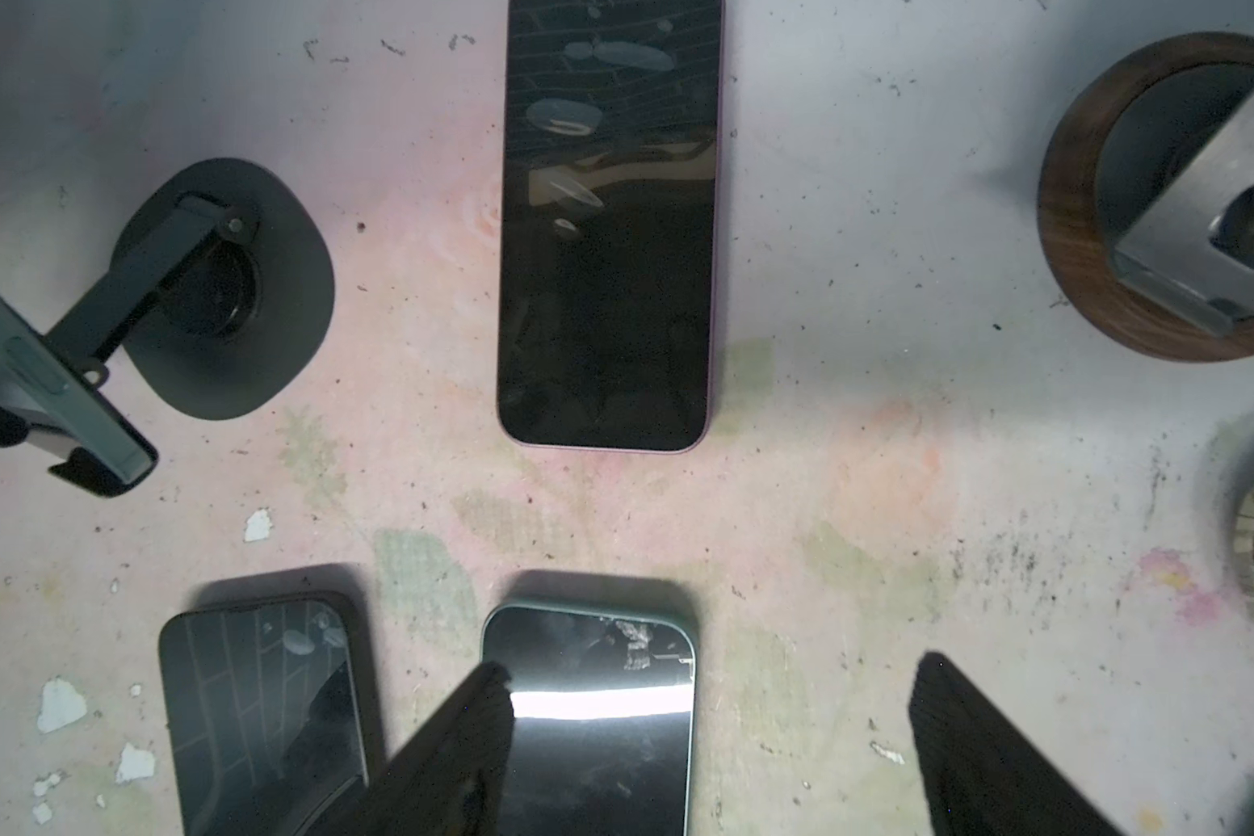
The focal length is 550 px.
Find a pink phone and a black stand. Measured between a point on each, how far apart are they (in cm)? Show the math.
Pink phone: at (611, 203), depth ≈ 17.6 cm
Black stand: at (224, 288), depth ≈ 18.8 cm
Difference across the image ≈ 13.8 cm
Depth difference = 18.8 − 17.6 = 1.2 cm
Distance = √(difference across the image² + depth difference²) = √(13.8² + 1.2²) = 13.9 cm
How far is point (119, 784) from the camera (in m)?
0.20
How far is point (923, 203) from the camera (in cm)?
17.7
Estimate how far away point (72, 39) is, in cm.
20.0
